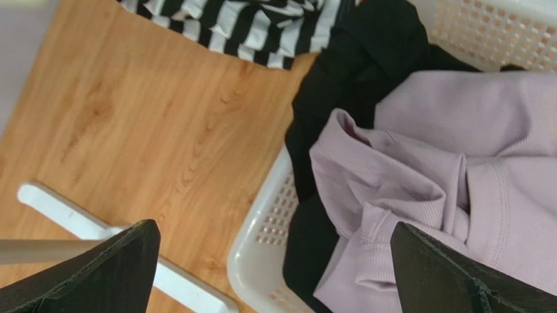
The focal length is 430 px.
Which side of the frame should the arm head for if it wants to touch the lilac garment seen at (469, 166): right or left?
right
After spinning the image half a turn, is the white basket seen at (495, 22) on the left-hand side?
yes
